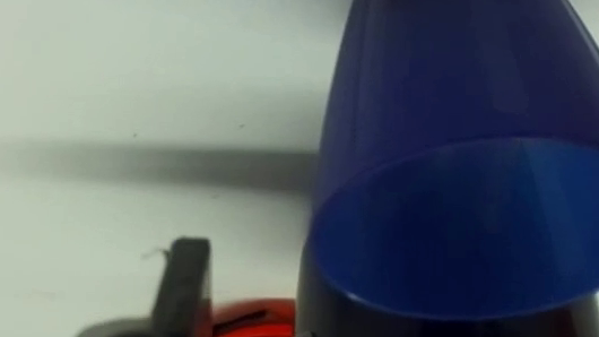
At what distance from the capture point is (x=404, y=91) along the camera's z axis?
0.556ft

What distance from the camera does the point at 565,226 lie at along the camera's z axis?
206 mm

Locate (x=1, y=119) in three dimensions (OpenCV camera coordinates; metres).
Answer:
(-0.102, -0.017, 0.280)

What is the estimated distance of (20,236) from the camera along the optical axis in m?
0.344

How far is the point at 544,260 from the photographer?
208 mm

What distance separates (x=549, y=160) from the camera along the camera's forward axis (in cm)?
21.1

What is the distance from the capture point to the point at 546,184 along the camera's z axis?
0.692ft

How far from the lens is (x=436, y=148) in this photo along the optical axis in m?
0.156

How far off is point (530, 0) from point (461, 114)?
0.044 metres

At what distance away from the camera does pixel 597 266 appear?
19.9 centimetres

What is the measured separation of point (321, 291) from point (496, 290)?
3.46 inches

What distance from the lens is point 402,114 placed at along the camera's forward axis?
165 mm

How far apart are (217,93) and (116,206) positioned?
82 millimetres

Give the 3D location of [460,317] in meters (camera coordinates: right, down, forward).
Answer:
(0.041, 0.038, 0.212)

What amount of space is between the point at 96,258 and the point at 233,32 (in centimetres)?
15.4

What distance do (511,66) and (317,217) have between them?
5.0 cm

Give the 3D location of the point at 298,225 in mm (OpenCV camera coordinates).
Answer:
(0, 23, 335)
